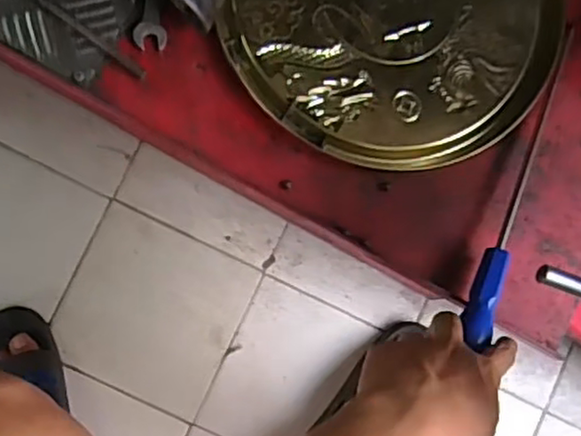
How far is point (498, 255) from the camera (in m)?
0.47
